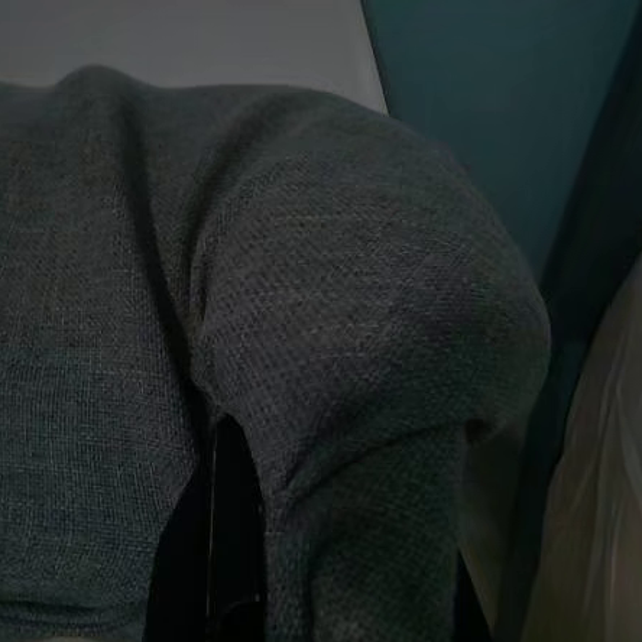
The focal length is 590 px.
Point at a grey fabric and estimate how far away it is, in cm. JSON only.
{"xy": [39, 281], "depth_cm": 11.5}
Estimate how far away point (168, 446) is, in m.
0.100
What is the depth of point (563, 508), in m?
0.454
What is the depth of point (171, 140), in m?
0.137
